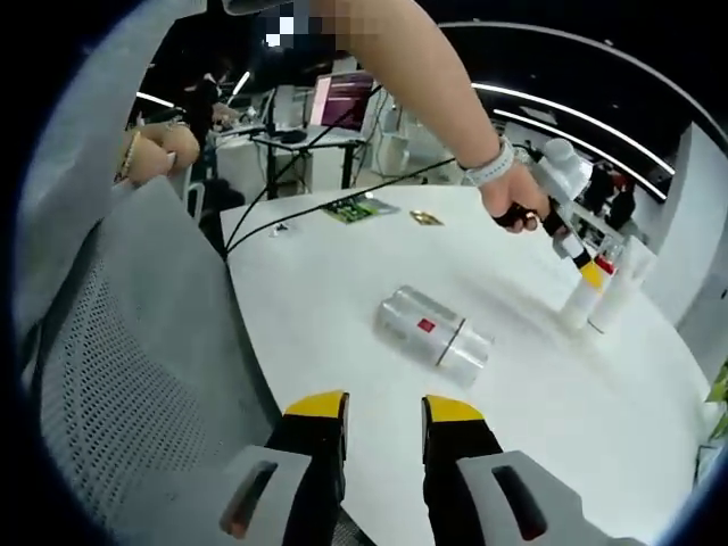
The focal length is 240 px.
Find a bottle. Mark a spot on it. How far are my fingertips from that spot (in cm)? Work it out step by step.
Where the fingertips would meet: at (398, 383), depth ≈ 12.8 cm
Bottle: at (430, 332), depth ≈ 22.2 cm
Ahead = object depth - fingertip depth = 22.2 - 12.8 = 9.4 cm
Right of the fingertips ≈ 3.8 cm
Down from the fingertips ≈ -1.0 cm
Distance = sqrt(ahead^2 + right^2 + down^2) = sqrt(9.4^2 + 3.8^2 + (-1.0)^2) = 10.2 cm
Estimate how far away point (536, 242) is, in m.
0.567
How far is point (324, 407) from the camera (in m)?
0.088
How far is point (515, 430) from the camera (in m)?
0.173
